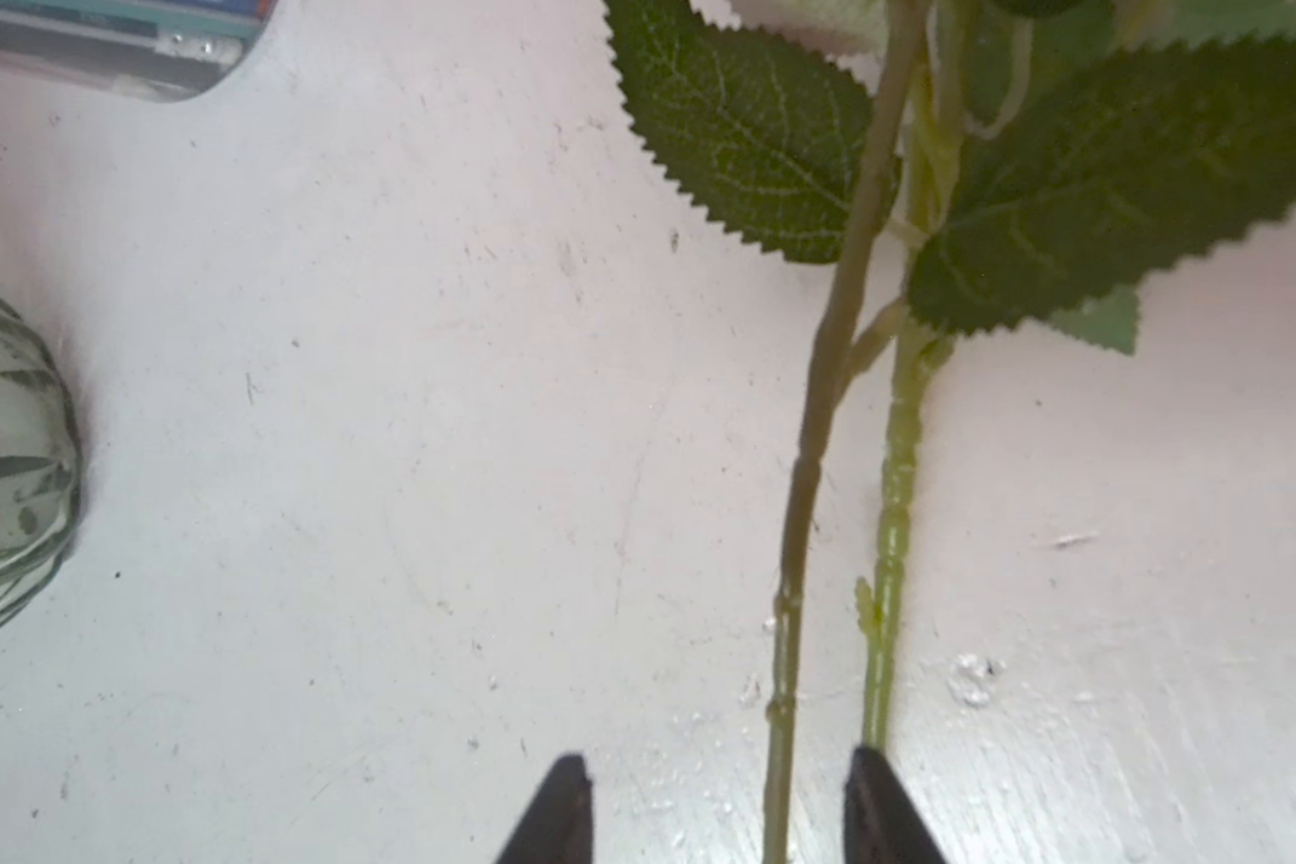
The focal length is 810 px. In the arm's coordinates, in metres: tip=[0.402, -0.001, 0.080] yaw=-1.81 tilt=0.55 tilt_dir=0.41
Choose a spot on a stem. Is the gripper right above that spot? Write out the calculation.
Stem: pixel (873, 190)
Where the gripper would land: (851, 600)
Error right in the picture ≈ 0.010 m
Error up in the picture ≈ 0.069 m
Picture right, in the arm's axes = (cos(yaw), sin(yaw)) = (cos(-1.81), sin(-1.81)) = (-0.237, -0.972)
Picture up, in the arm's axes = (-sin(yaw), cos(yaw)) = (0.972, -0.237)
Move = error right × picture right + error up × picture up = 0.010 × (-0.237, -0.972) + 0.069 × (0.972, -0.237) = (0.065, -0.026) m
Target = tip + move = (0.402, -0.001) + (0.065, -0.026) = (0.467, -0.027) m
Distance to move = √(0.065² + (-0.026)²) = 0.070 m
Lined up (within 0.02 m)? 0.070 ≥ 0.02, so no
